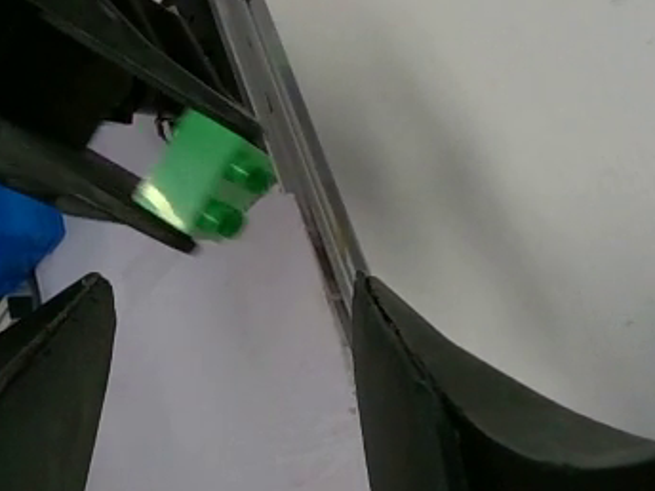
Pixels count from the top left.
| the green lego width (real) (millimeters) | 29 |
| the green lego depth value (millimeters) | 210 |
